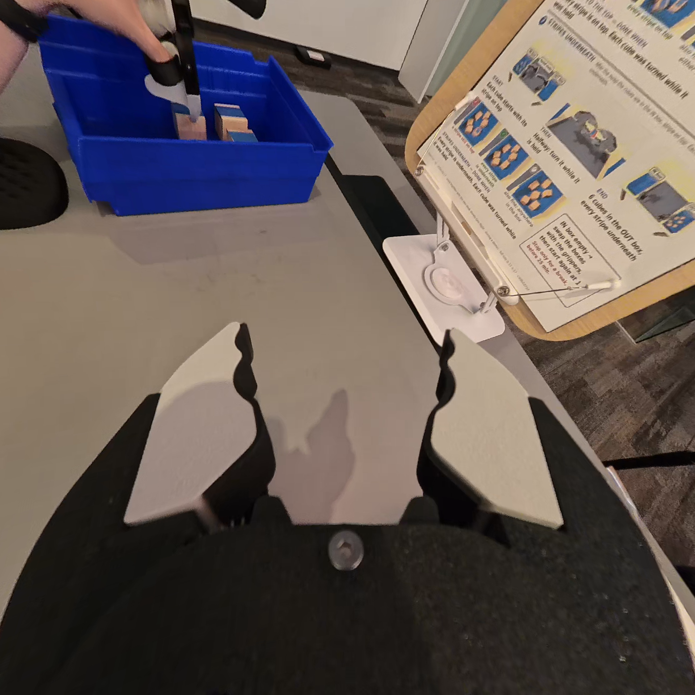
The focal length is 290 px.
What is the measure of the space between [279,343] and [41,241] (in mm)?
274

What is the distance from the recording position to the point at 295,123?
0.449 metres

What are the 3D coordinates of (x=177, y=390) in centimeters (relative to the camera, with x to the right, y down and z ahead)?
(-5.0, 1.3, 8.6)

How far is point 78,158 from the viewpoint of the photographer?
0.308 meters

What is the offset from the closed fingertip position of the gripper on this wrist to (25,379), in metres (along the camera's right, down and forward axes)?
(-0.282, 0.039, 0.114)

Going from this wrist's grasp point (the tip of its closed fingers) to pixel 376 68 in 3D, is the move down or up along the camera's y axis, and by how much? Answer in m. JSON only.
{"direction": "up", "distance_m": 2.725}

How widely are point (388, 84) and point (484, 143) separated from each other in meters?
3.334

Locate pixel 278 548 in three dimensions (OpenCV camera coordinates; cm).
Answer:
(-1.2, 3.4, 4.9)

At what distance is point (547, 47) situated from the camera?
289 mm

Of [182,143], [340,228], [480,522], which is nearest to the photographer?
[480,522]

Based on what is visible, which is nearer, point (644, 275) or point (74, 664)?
point (74, 664)

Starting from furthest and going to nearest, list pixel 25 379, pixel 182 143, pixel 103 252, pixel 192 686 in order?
pixel 103 252 > pixel 182 143 > pixel 25 379 > pixel 192 686

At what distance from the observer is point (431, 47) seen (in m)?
2.558

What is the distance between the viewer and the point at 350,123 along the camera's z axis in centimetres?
65.1

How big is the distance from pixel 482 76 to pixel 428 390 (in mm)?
376

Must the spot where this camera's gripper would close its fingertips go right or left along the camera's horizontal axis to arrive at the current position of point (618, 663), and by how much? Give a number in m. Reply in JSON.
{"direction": "right", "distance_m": 0.037}

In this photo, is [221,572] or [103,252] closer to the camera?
[221,572]

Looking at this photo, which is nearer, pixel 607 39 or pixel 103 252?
pixel 607 39

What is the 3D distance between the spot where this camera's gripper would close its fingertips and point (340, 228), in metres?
0.389

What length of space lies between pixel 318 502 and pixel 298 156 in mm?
425

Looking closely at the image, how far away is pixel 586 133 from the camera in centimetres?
27.5

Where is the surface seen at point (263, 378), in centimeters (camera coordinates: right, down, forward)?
(-9.5, 3.5, 32.9)

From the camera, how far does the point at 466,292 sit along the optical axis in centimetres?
50.8

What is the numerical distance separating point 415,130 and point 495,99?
0.332 feet

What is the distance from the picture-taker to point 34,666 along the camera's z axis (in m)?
0.040

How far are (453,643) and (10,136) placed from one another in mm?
611

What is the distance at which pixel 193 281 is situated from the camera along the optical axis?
0.353 meters
